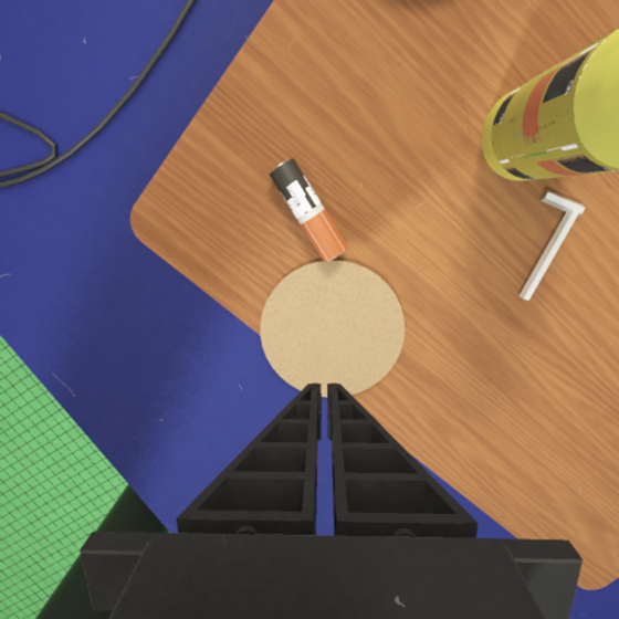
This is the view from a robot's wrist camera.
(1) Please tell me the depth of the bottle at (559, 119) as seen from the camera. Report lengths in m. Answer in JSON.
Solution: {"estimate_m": 0.162}
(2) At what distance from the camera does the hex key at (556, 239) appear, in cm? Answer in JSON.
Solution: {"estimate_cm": 25.0}
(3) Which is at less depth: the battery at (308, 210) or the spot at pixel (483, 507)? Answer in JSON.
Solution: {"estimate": "battery at (308, 210)"}
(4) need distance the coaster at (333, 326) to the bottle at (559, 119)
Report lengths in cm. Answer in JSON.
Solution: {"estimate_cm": 16.8}
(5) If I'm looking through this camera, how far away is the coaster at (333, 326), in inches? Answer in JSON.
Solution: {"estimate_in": 10.8}
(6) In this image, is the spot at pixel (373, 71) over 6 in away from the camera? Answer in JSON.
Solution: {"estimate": true}
